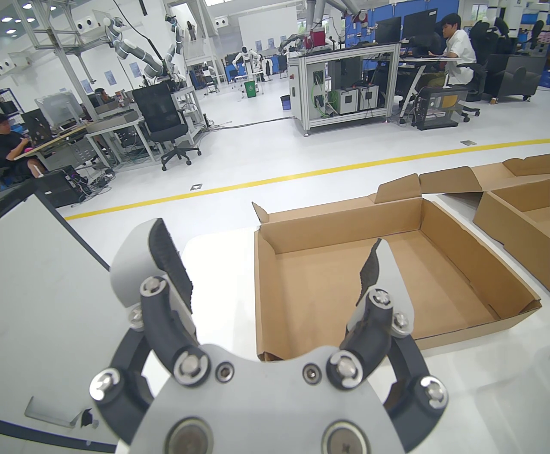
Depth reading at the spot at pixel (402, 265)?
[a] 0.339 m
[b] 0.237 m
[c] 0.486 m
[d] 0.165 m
a

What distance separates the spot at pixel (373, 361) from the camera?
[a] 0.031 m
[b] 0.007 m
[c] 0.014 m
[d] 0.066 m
d

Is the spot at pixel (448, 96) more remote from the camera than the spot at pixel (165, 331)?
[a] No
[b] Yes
b

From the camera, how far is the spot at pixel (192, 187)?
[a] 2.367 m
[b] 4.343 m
a

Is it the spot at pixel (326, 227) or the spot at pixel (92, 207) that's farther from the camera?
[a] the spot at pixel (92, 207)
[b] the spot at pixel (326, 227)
a

